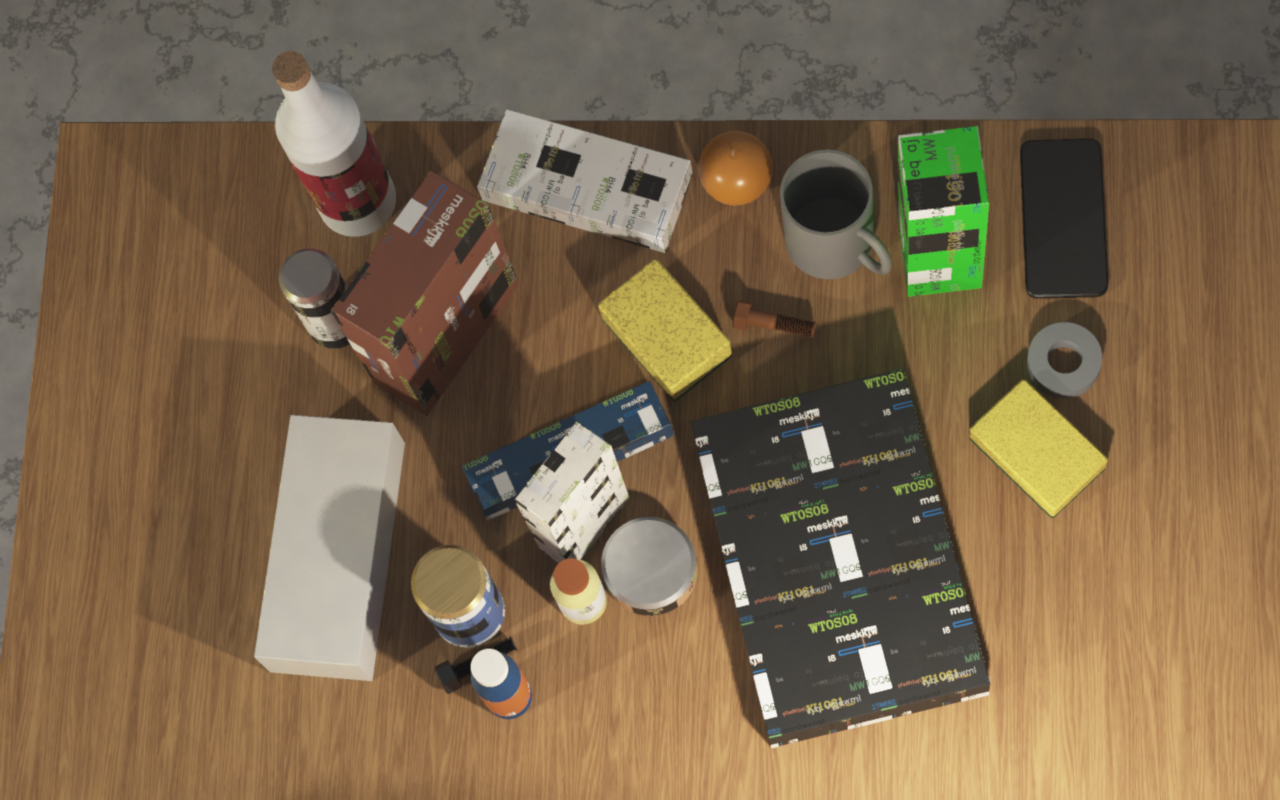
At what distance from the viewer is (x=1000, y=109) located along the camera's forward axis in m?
3.518

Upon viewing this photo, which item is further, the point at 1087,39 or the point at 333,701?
the point at 1087,39

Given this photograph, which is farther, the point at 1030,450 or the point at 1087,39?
the point at 1087,39

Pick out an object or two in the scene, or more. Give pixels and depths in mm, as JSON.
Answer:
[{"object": "bolt", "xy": [769, 320], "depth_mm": 2467}, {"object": "can", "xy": [314, 294], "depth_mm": 2393}]

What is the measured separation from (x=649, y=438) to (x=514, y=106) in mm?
1235

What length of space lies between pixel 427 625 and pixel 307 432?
206 mm

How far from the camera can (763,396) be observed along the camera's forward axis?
246.6 cm

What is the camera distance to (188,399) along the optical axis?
2517 mm

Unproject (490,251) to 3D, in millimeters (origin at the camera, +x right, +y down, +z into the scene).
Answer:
(-134, -133, 2400)

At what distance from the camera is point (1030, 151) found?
250.7cm

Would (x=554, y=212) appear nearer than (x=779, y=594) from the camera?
No

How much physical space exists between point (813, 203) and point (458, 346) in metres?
0.361

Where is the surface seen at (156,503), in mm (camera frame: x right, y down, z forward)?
(-449, 96, 2489)

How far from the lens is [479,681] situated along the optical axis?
7.473 feet

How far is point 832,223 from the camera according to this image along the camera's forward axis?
2508 mm

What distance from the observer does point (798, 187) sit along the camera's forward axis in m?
2.464

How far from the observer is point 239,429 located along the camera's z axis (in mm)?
2503

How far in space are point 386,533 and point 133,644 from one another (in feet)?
0.837
